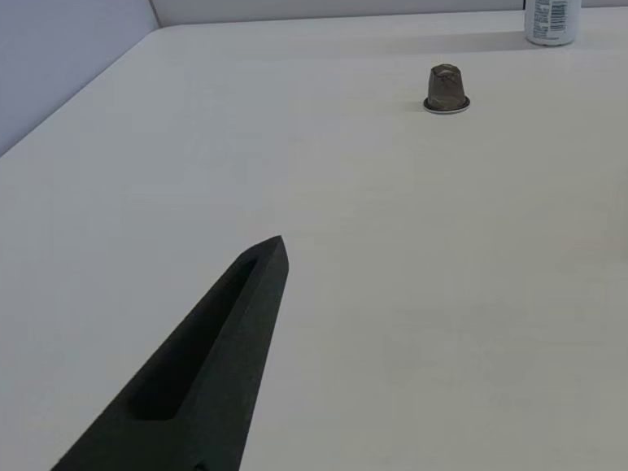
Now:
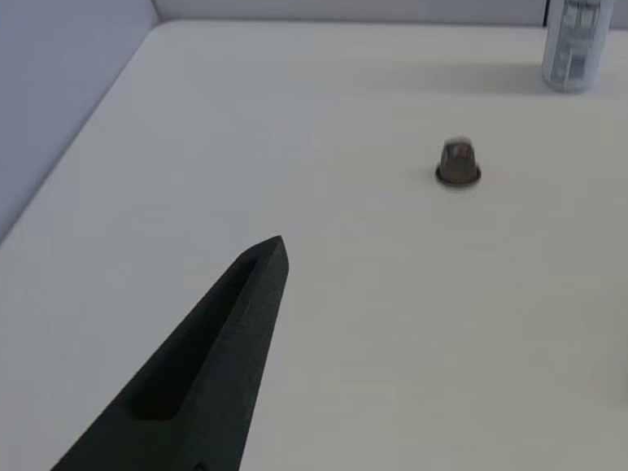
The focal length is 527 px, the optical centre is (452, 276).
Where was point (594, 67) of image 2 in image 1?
[574, 19]
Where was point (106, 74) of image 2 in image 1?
[101, 58]
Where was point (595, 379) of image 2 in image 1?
[606, 241]
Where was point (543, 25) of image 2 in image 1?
[523, 7]
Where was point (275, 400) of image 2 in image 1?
hidden
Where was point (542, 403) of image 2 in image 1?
[548, 263]
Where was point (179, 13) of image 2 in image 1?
[177, 19]
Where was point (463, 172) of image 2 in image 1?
[452, 97]
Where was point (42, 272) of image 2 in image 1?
[14, 197]
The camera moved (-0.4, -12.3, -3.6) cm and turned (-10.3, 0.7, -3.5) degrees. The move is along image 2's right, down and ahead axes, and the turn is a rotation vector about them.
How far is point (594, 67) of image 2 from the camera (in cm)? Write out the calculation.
In image 1: (574, 19)
Lens distortion: small
Without the rotation = (574, 19) rotated by (10.3, -0.7, 3.5) degrees = (601, -101)
Disparity in y = -101 - 67 = -168 px
Pixels from centre = -101 - 276 = -377 px
Depth = (focal length × move down - pixels from centre × move ahead) / disparity = (527 × (-12.3) - (-377) × (-3.6)) / (-168) = (-6482.1 - 1357.2) / (-168) = -7839.3 / (-168) = 46.7 cm
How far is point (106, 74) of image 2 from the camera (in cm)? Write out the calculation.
In image 1: (101, 58)
Lens distortion: small
Without the rotation = (101, 58) rotated by (10.3, -0.7, 3.5) degrees = (73, -91)
Disparity in y = -91 - 74 = -165 px
Pixels from centre = -91 - 276 = -367 px
Depth = (focal length × move down - pixels from centre × move ahead) / disparity = (527 × (-12.3) - (-367) × (-3.6)) / (-165) = (-6482.1 - 1321.2) / (-165) = -7803.3 / (-165) = 47.3 cm
